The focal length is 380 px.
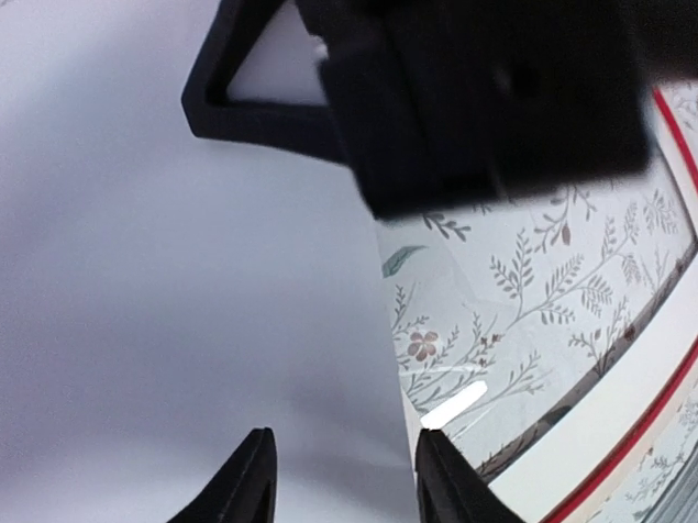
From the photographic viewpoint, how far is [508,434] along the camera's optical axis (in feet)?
0.534

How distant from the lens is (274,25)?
0.078m

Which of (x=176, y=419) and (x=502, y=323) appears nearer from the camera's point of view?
(x=176, y=419)

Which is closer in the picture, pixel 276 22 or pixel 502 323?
pixel 276 22

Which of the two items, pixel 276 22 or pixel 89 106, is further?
pixel 89 106

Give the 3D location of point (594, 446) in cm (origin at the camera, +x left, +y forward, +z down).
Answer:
(-14.1, 16.6, 10.7)

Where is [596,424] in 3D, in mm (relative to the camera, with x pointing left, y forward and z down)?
(-141, 168, 93)

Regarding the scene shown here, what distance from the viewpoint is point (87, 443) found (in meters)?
0.128

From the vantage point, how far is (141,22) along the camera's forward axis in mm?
150

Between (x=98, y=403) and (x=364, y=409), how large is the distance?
0.118 meters

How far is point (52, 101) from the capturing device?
13.8cm

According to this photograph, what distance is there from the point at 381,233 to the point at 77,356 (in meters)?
0.148

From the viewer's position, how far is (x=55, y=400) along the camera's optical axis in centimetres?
12.7

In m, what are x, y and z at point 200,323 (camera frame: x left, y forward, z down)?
(0.061, 0.144, 0.026)

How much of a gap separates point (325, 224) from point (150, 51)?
0.128 meters

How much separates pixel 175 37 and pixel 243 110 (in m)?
0.116

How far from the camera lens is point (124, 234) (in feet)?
0.464

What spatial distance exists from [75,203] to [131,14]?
10.9 centimetres

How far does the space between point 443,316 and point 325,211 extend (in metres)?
0.070

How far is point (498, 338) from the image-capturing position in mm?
167

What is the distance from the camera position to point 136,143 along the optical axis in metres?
0.146
